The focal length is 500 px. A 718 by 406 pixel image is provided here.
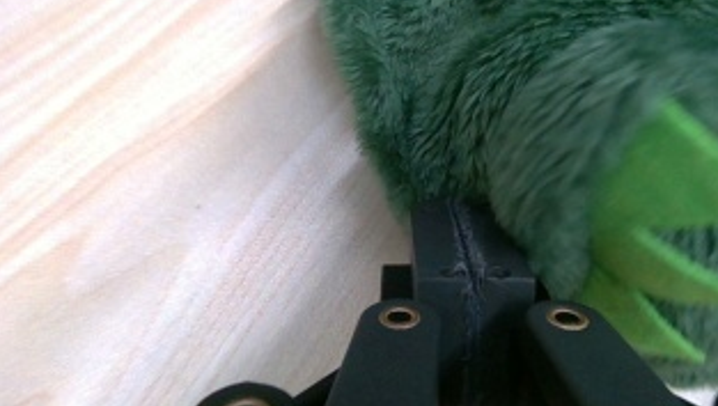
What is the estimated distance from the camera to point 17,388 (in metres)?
0.115

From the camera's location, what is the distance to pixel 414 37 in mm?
111

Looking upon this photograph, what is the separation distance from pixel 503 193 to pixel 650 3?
4.7 cm

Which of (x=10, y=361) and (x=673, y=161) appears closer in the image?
(x=673, y=161)

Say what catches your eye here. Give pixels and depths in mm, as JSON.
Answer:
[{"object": "plush toy", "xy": [613, 81], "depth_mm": 79}]

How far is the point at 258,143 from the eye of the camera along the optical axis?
0.143 metres

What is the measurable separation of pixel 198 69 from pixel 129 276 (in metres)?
0.065

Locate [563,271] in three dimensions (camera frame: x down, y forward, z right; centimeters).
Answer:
(1.2, 8.1, 3.5)

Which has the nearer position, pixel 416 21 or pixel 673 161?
pixel 673 161

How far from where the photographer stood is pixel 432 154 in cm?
9.5

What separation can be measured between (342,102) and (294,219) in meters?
0.040

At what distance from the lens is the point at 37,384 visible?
11.5cm

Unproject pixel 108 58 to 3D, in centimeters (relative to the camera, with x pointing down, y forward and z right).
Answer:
(-4.3, 15.5, -7.4)

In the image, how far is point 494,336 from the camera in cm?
7.7

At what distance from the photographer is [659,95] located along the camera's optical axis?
0.081 meters

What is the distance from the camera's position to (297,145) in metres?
0.143

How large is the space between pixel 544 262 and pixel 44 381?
0.360ft
